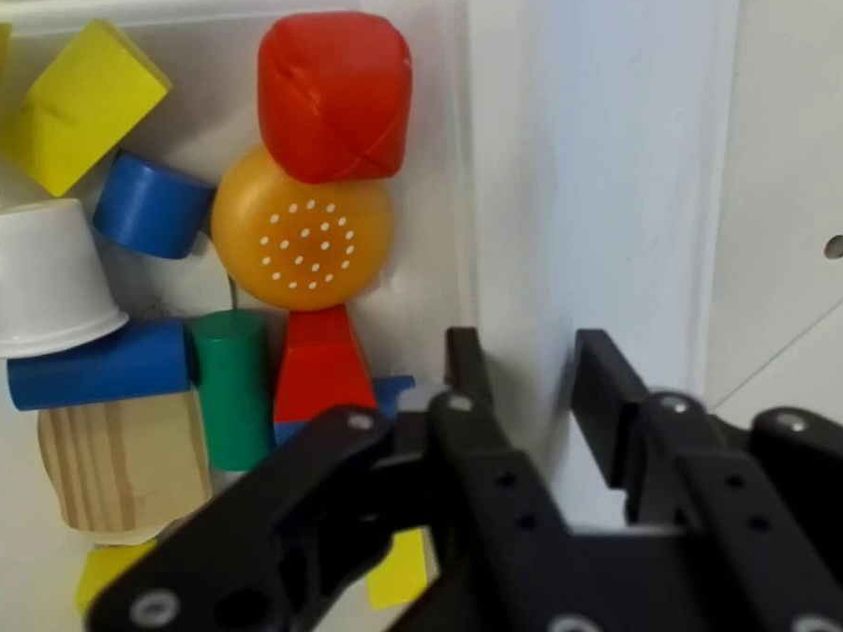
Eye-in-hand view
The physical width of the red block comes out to 50mm.
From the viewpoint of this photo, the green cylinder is 268mm away.
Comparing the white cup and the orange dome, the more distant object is the orange dome.
